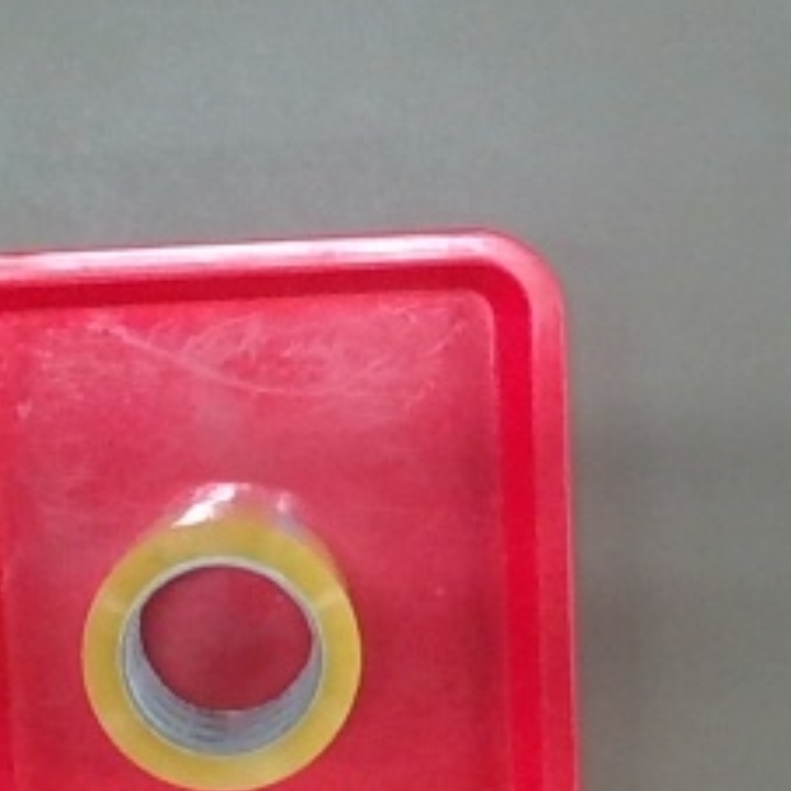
Quick one: is the tape located at (194, 747) under 200 mm wide? Answer yes or no. Yes.
Find the depth of the tape located at (194, 747). 546 mm.
